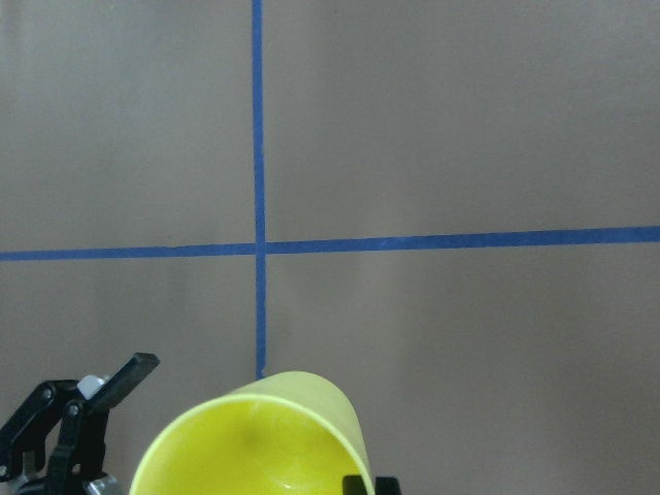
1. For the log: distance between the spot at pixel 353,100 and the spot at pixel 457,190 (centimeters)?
11.9 cm
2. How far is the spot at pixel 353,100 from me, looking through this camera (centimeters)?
It's about 40.8 cm away.
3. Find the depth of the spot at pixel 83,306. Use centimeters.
Roughly 49.0 cm.
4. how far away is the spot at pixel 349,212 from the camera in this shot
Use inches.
15.9 in from the camera.
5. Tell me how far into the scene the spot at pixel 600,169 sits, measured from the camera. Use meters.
Depth: 0.338 m.
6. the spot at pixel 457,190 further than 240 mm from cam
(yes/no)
Yes.
